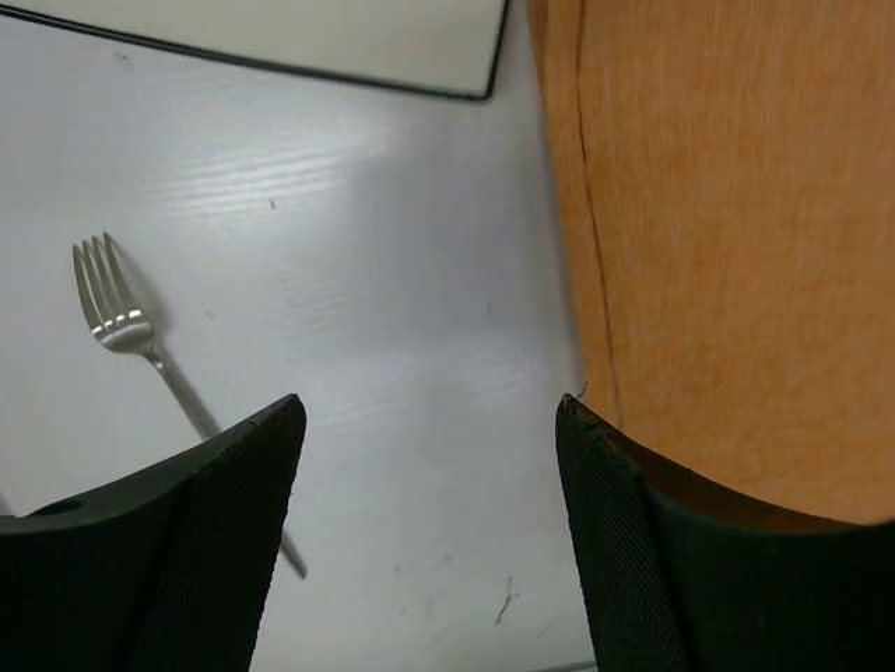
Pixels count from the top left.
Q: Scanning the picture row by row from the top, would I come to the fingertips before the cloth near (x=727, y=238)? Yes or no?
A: No
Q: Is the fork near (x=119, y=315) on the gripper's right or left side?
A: Left
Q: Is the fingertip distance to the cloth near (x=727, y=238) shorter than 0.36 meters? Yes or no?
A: Yes
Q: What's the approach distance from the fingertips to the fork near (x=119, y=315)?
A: About 0.093 meters
